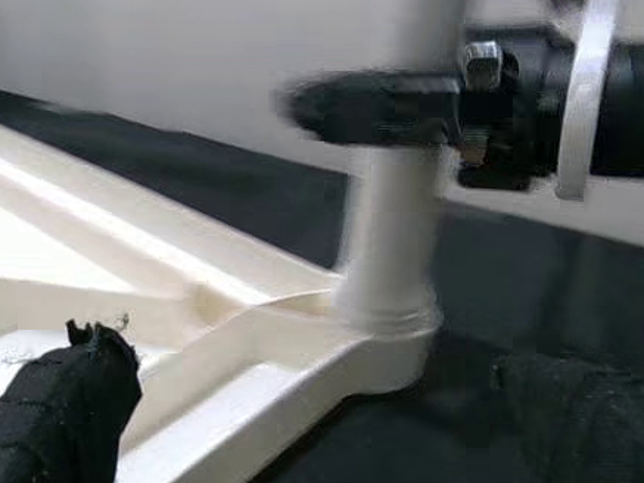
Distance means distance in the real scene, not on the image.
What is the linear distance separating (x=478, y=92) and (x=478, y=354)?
0.547ft

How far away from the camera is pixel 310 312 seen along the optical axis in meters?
0.304

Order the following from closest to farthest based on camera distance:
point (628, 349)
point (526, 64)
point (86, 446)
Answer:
point (86, 446) < point (526, 64) < point (628, 349)

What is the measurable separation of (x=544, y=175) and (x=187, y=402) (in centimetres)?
17.8

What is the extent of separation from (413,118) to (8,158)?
0.366m

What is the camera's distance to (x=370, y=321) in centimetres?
29.4

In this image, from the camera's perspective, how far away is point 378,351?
291 millimetres

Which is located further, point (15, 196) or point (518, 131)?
point (15, 196)

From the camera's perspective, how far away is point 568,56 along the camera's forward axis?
22.4 centimetres

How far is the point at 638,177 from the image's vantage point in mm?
230

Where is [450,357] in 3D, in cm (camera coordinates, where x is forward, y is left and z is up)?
(33.1, -7.0, -6.4)

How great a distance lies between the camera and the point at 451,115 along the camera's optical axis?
23.2 cm

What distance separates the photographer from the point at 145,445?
24.2 cm

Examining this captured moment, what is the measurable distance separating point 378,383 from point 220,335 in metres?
0.082

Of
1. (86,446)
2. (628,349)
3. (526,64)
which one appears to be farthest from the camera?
(628,349)

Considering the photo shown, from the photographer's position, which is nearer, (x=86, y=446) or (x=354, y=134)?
(x=86, y=446)

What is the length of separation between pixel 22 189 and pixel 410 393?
1.021 feet

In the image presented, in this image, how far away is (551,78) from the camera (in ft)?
0.735

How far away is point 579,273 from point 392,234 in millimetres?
239

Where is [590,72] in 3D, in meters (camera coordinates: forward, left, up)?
(0.210, -0.089, 0.056)

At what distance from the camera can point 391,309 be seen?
292 millimetres

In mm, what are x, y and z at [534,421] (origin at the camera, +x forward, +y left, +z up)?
(95, -33, -28)

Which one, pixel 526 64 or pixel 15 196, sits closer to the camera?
pixel 526 64
